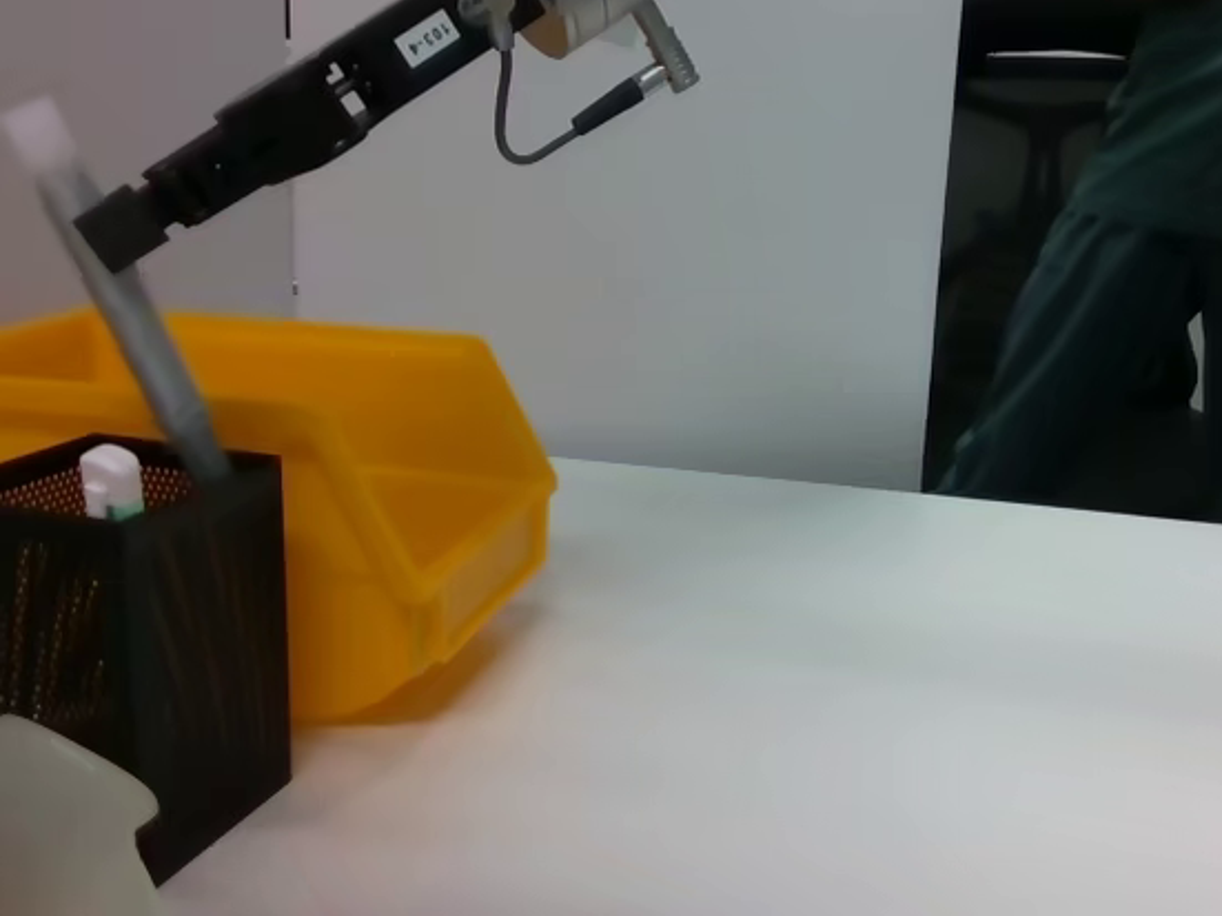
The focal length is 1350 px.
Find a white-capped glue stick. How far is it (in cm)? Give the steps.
Pixel: (107, 477)
Opposite edges: (111, 444), (111, 517)
Span in the image = 517 − 444 = 73 px
Real span ≈ 1.9 cm
Distance = focal length × real span / span in the image = 1350 × 1.9 / 73 = 35.1 cm
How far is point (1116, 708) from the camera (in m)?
0.517
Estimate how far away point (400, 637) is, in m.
0.457
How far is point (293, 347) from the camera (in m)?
0.577
